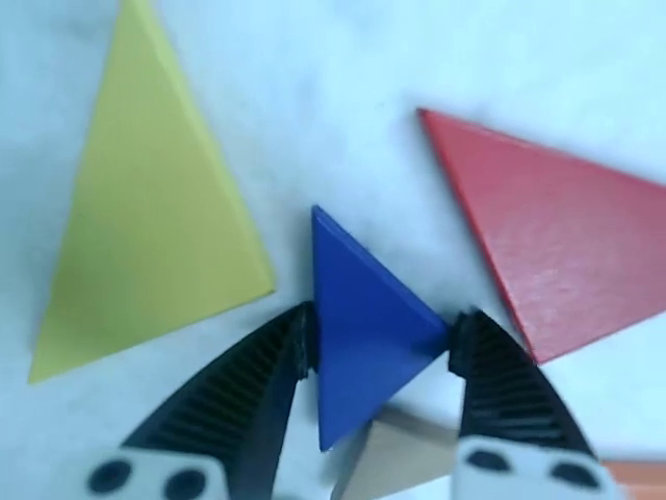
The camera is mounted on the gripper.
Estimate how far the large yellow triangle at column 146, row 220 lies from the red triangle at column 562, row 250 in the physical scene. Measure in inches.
around 3.7 in
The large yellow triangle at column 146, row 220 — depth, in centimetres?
around 10.7 cm
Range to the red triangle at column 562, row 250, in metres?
around 0.104 m
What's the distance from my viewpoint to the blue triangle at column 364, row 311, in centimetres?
around 11.1 cm
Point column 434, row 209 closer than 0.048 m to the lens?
no
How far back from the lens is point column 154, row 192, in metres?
around 0.105 m
